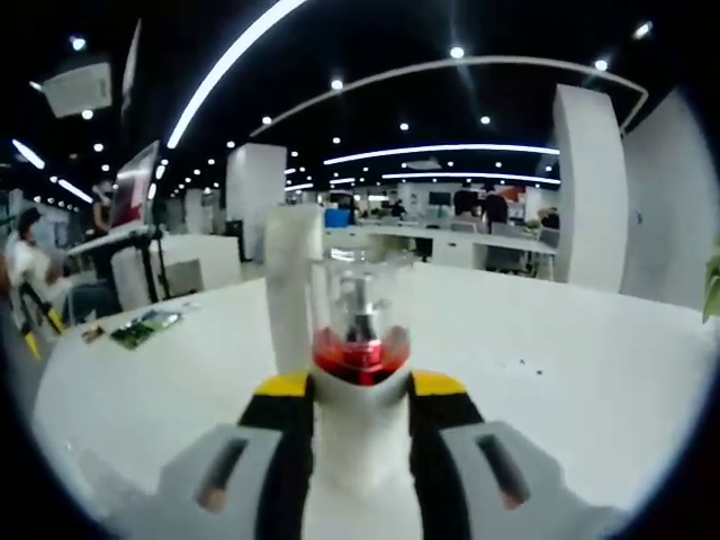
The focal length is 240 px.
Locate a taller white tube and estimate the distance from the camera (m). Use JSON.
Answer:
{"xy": [290, 287], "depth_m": 0.132}

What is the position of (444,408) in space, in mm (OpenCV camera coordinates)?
(31, 52, 72)

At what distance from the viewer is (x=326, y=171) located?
17.194ft

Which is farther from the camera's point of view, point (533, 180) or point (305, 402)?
point (533, 180)

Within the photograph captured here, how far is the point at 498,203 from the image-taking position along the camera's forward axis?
10.685 ft

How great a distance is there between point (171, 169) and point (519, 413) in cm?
633.9

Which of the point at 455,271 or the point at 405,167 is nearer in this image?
the point at 455,271

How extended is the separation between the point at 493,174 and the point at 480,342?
597.0cm

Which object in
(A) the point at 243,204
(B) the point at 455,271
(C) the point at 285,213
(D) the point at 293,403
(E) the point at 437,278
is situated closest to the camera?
(D) the point at 293,403

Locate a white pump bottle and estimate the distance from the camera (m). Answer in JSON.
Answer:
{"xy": [360, 422], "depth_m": 0.087}

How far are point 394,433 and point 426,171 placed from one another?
5718 millimetres

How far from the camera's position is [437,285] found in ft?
2.003

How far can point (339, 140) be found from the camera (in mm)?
4532

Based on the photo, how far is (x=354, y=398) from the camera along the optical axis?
86 millimetres

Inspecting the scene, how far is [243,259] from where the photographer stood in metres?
4.255

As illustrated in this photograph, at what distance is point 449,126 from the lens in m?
3.536

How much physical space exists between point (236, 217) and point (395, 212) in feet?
11.268

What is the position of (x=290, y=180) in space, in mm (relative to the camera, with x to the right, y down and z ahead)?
(-1618, -2042, 5056)

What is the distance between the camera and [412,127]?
12.560 ft
